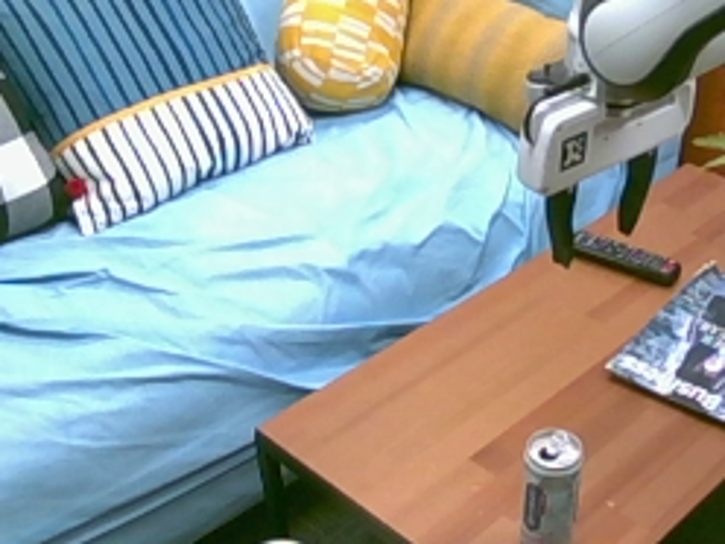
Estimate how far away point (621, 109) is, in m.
1.006
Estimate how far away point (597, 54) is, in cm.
85.1
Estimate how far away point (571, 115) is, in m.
0.979
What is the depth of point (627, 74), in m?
0.843
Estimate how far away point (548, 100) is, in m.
0.969
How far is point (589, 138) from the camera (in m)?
1.013
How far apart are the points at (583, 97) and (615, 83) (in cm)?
14.5
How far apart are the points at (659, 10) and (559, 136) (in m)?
0.189
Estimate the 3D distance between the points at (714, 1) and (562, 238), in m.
0.333
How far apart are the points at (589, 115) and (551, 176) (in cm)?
6.1
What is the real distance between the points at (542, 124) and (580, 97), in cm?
4.9
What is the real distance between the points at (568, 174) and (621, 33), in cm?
20.1
